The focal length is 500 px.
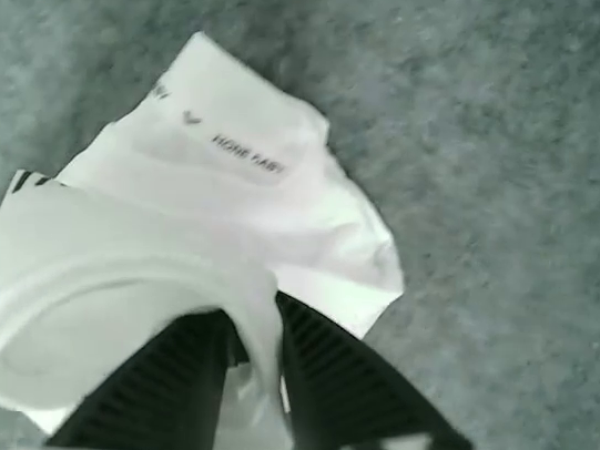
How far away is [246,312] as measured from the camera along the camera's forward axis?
11.9 centimetres

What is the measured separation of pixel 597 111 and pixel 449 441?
166 mm

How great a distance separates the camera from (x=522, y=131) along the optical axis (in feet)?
0.65

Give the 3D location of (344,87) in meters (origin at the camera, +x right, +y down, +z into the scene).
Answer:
(0.017, -0.053, 0.192)

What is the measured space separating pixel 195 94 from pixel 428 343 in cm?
13.8

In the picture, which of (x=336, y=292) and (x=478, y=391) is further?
(x=478, y=391)

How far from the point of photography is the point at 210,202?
6.81 inches

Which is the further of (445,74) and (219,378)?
(445,74)

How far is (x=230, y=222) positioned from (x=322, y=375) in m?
0.08

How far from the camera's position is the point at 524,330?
21.4 cm

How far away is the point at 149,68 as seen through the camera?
7.48 inches

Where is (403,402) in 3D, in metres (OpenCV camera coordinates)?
(0.018, 0.031, 0.089)

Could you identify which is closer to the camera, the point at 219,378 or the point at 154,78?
the point at 219,378

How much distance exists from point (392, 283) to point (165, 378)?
105 millimetres

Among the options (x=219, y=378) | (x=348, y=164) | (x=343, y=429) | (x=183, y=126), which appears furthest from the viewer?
(x=348, y=164)

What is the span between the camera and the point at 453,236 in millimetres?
205

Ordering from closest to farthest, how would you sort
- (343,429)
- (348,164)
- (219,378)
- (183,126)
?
(343,429) → (219,378) → (183,126) → (348,164)

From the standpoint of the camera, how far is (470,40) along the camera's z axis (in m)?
0.19

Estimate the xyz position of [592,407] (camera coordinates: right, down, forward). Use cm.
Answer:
(12.5, 7.8, 22.1)

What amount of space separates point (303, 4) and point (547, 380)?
0.601 feet

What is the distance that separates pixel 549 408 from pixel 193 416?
18.7cm

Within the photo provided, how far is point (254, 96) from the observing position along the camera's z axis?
17.4 cm

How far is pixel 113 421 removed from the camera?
84 millimetres
